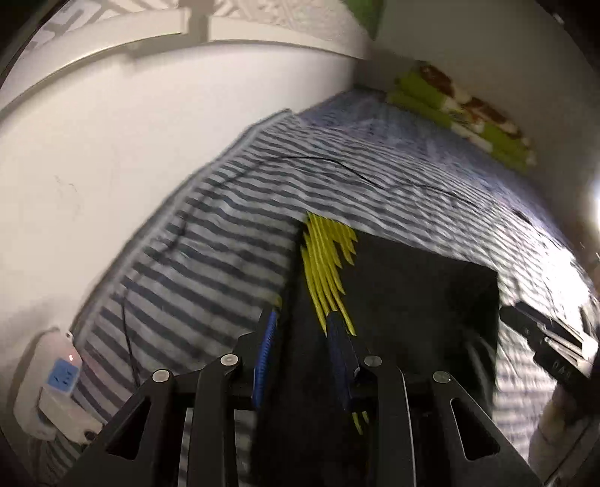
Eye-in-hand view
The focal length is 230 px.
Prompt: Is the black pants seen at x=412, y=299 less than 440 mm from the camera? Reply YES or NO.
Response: YES.

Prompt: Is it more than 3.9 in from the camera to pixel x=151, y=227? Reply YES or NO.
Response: YES.

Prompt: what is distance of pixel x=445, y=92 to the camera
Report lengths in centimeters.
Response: 74.0

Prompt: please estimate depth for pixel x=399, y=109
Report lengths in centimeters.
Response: 84.6

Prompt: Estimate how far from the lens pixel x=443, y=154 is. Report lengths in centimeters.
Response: 55.0

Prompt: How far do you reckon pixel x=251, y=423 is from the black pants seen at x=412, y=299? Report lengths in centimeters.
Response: 18.7

